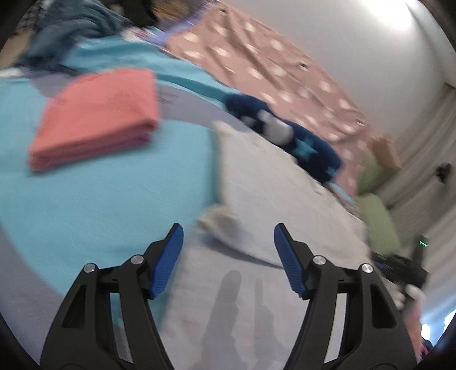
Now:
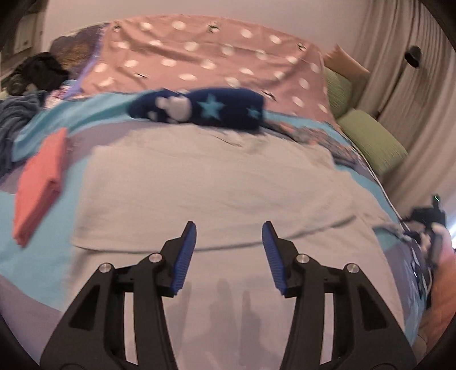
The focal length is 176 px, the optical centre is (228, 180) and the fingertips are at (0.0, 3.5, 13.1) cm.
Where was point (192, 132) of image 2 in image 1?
[293, 164]
